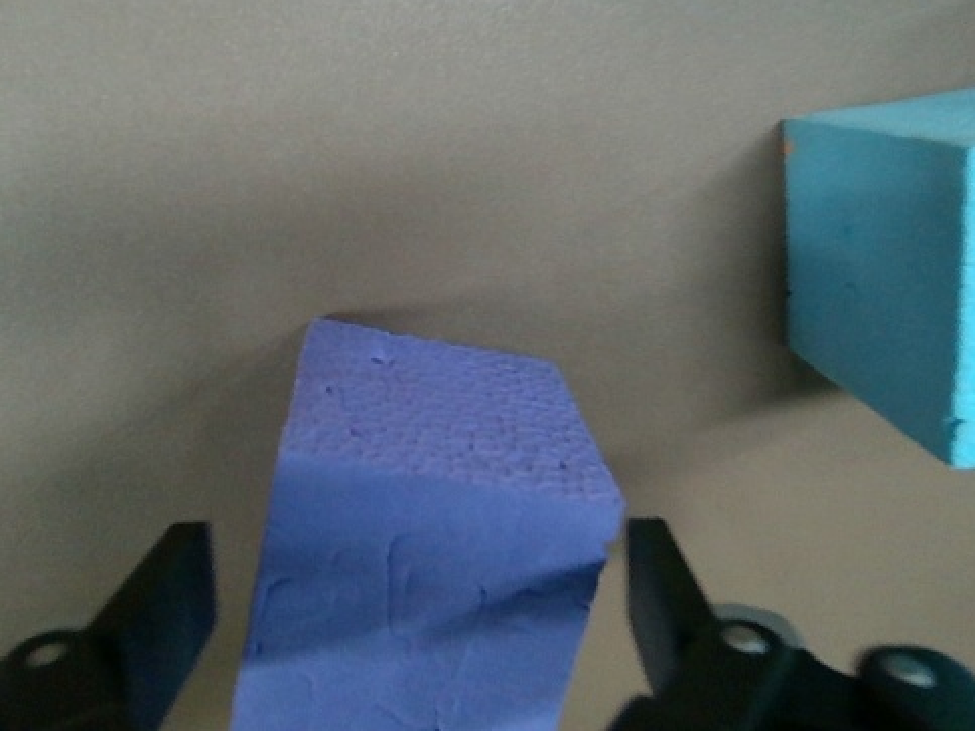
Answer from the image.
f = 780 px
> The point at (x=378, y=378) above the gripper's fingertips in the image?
yes
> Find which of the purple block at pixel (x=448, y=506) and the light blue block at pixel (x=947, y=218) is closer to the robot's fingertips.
purple block
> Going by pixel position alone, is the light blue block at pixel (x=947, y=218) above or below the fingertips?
above
